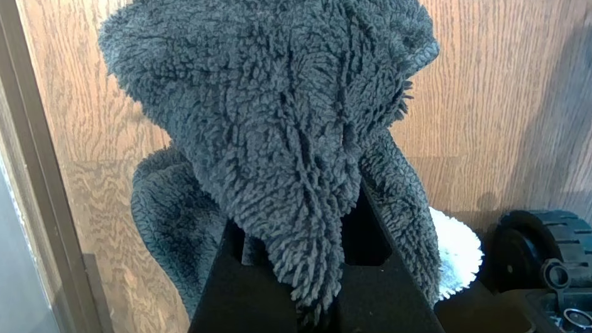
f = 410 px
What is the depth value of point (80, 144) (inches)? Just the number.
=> 18.9
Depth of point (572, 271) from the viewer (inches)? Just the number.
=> 17.7
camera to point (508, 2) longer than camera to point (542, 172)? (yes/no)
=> no
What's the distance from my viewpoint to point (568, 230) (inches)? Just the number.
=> 18.9
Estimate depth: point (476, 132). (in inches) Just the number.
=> 20.5
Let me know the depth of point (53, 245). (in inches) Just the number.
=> 18.9
